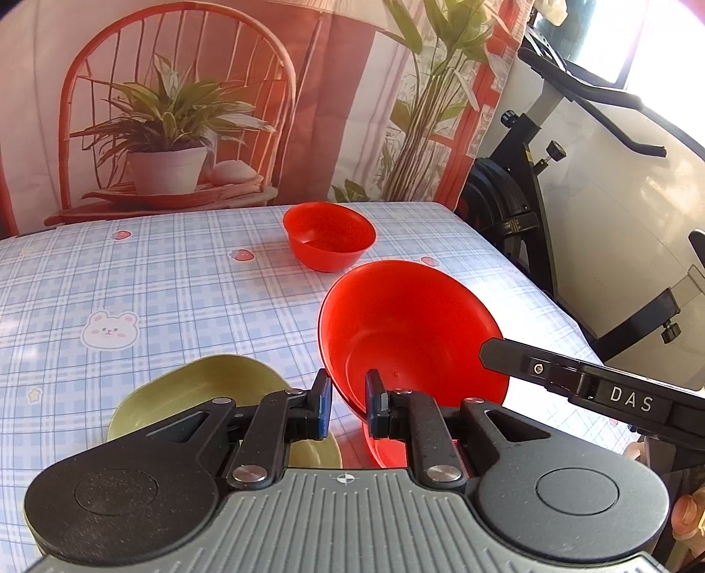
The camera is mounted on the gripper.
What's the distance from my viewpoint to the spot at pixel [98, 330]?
242 mm
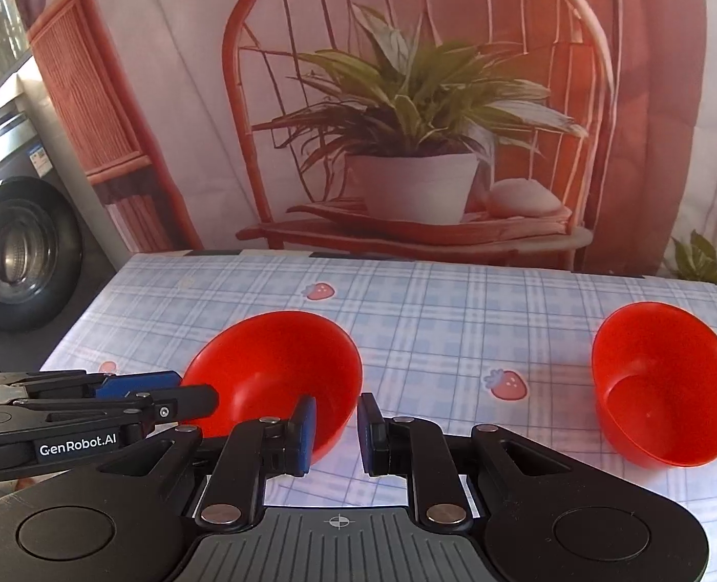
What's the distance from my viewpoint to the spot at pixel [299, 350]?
256 mm
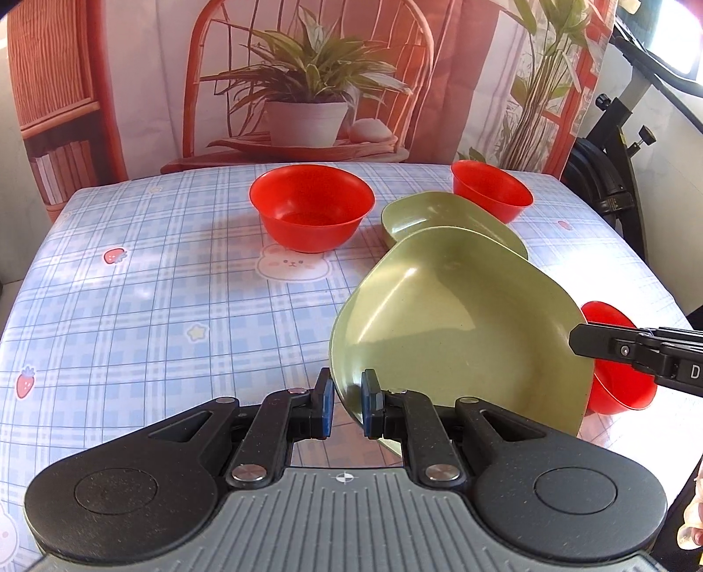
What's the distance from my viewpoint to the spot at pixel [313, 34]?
354 mm
